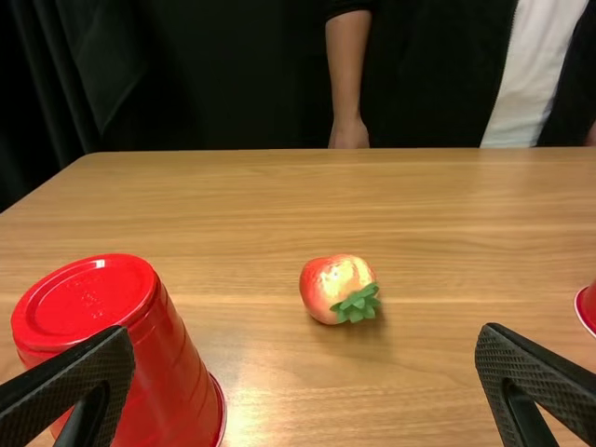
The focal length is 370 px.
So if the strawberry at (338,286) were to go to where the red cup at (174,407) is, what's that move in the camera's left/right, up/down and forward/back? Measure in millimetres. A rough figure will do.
91 left, then 47 down, then 83 back

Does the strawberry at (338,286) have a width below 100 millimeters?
Yes

